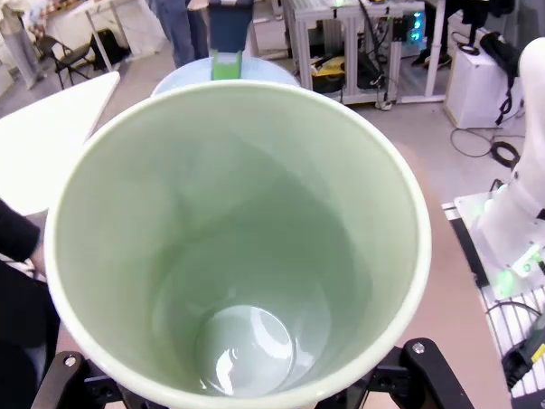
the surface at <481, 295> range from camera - 500 millimetres
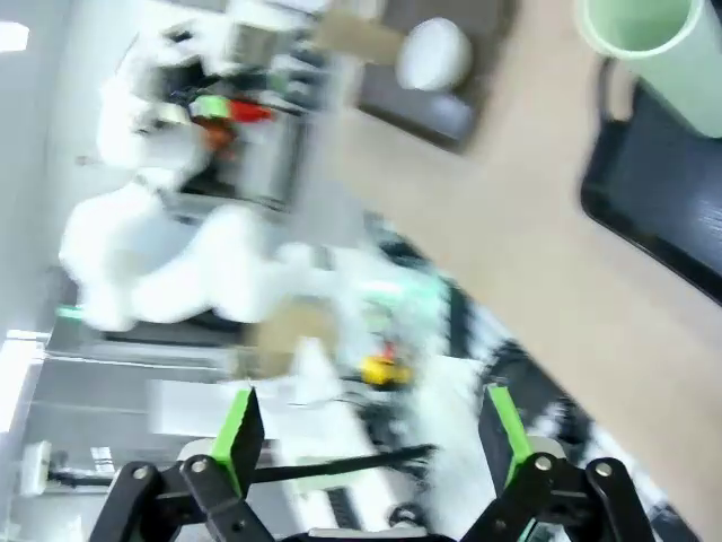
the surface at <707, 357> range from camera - 248 millimetres
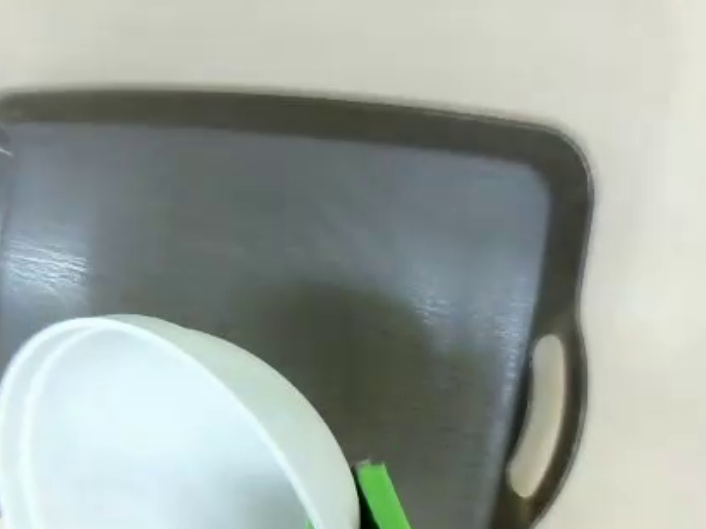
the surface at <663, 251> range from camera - 303 millimetres
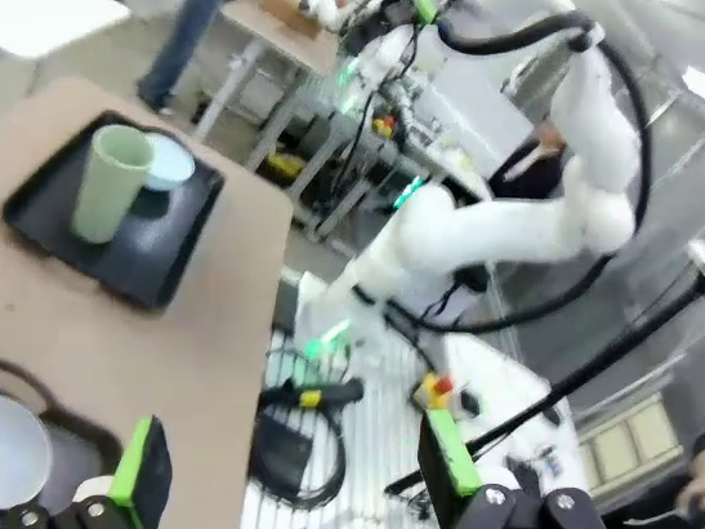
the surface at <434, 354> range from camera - 1236 millimetres
